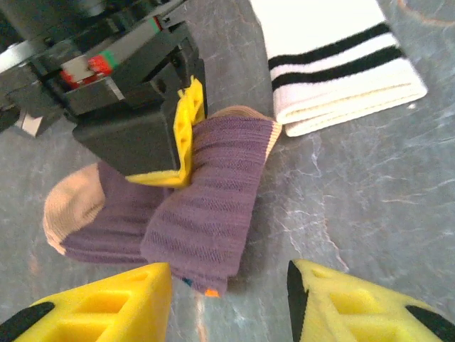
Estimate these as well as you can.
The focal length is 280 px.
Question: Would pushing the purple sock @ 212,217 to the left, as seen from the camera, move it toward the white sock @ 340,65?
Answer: No

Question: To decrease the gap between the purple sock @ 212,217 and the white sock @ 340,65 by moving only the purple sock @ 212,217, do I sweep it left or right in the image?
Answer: Right

